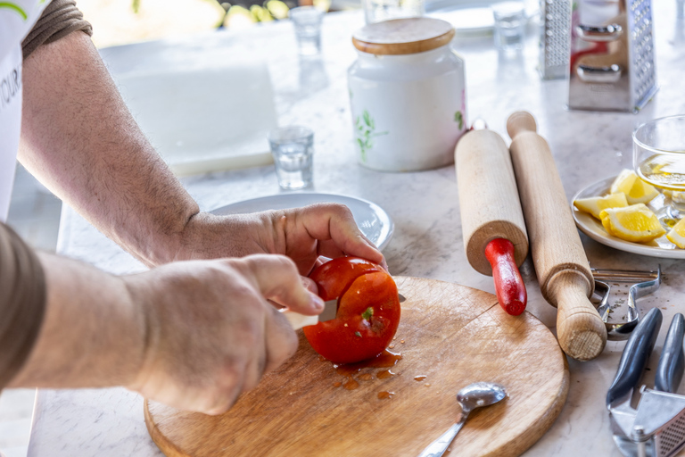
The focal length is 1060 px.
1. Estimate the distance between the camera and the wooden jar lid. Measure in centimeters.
Approx. 123.8 cm
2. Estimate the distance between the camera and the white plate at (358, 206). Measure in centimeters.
Approx. 115.0 cm
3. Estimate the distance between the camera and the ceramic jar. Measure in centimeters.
Approx. 122.8 cm
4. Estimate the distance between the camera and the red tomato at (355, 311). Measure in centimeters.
Approx. 91.9 cm
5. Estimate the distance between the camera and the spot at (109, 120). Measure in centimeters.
Approx. 102.3 cm
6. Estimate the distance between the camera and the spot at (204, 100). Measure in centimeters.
Approx. 148.9 cm
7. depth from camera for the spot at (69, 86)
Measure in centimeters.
Approx. 101.6 cm
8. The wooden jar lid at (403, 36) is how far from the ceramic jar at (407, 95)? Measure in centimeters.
Approx. 7.1 cm
